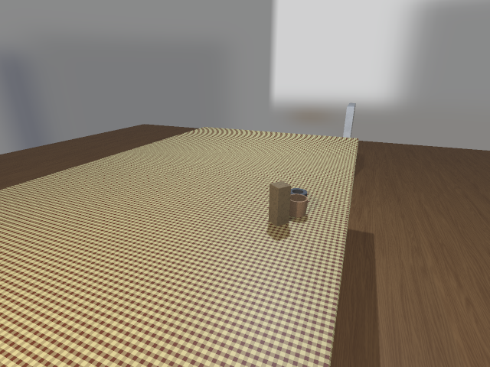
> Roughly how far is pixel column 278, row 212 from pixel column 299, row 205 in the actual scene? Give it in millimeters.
~70 millimeters
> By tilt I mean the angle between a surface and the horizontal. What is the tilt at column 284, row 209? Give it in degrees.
~90 degrees
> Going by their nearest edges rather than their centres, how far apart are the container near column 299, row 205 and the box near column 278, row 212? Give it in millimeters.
~24 millimeters
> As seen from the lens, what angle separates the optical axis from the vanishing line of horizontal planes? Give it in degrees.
~21 degrees
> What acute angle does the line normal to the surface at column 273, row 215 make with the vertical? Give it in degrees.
~90 degrees
